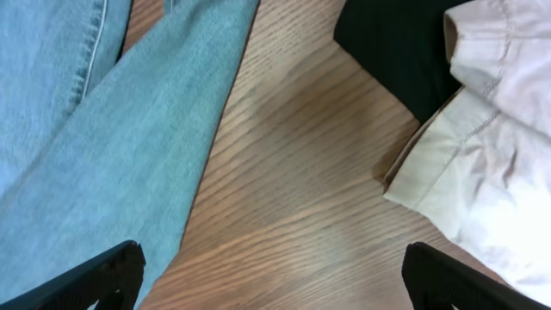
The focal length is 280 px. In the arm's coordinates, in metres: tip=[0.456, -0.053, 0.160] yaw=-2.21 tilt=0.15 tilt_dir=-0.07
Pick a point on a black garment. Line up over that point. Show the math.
Black garment: pixel (389, 30)
Spot straight below the gripper: (288, 137)
Gap right in the image ≈ 0.074 m
Gap up in the image ≈ 0.088 m
Image right, in the arm's axes = (cos(yaw), sin(yaw)) = (cos(-2.21), sin(-2.21)) = (-0.597, -0.803)
Image up, in the arm's axes = (-sin(yaw), cos(yaw)) = (0.803, -0.597)
Move = gap right * image right + gap up * image up = 0.074 * (-0.597, -0.803) + 0.088 * (0.803, -0.597) = (0.026, -0.112) m
Target = tip + move = (0.456, -0.053) + (0.026, -0.112) = (0.482, -0.165) m
Length of the move = sqrt(0.026^2 + (-0.112)^2) = 0.115 m
Lined up to begin with (within 0.02 m)? 0.115 >= 0.02, so no
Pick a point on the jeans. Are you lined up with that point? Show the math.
Jeans: pixel (108, 124)
Spot straight below the gripper: (288, 137)
Gap right in the image ≈ -0.167 m
Gap up in the image ≈ 0.010 m
Image right, in the arm's axes = (cos(yaw), sin(yaw)) = (cos(-2.21), sin(-2.21)) = (-0.597, -0.803)
Image up, in the arm's axes = (-sin(yaw), cos(yaw)) = (0.803, -0.597)
Move = gap right * image right + gap up * image up = -0.167 * (-0.597, -0.803) + 0.010 * (0.803, -0.597) = (0.108, 0.128) m
Target = tip + move = (0.456, -0.053) + (0.108, 0.128) = (0.564, 0.075) m
Length of the move = sqrt(0.108^2 + 0.128^2) = 0.167 m
Lined up (within 0.02 m)? 0.167 >= 0.02, so no
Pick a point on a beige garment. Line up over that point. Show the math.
Beige garment: pixel (471, 173)
Spot straight below the gripper: (288, 137)
Gap right in the image ≈ 0.147 m
Gap up in the image ≈ -0.018 m
Image right, in the arm's axes = (cos(yaw), sin(yaw)) = (cos(-2.21), sin(-2.21)) = (-0.597, -0.803)
Image up, in the arm's axes = (-sin(yaw), cos(yaw)) = (0.803, -0.597)
Move = gap right * image right + gap up * image up = 0.147 * (-0.597, -0.803) + (-0.018) * (0.803, -0.597) = (-0.102, -0.107) m
Target = tip + move = (0.456, -0.053) + (-0.102, -0.107) = (0.354, -0.160) m
Length of the move = sqrt((-0.102)^2 + (-0.107)^2) = 0.148 m
Lined up to begin with (within 0.02 m)? 0.148 >= 0.02, so no
